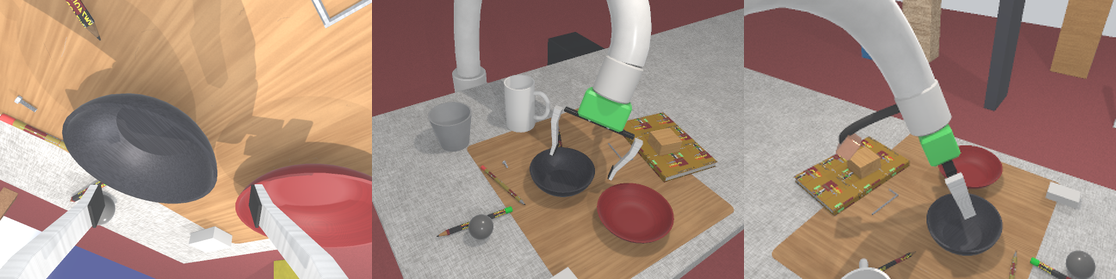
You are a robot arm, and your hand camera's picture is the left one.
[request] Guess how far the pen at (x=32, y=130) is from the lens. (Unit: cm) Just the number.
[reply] 26.3
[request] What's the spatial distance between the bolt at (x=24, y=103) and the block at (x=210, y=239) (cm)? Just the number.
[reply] 27.1
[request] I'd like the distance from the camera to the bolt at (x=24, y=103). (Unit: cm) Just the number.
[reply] 23.4
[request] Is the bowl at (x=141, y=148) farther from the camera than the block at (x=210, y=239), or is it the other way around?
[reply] block
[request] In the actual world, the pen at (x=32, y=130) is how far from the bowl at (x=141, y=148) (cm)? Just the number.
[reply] 11.8
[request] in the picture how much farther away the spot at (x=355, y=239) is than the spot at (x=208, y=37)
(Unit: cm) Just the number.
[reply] 8.7
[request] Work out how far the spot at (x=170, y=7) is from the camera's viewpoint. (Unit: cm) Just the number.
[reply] 14.3
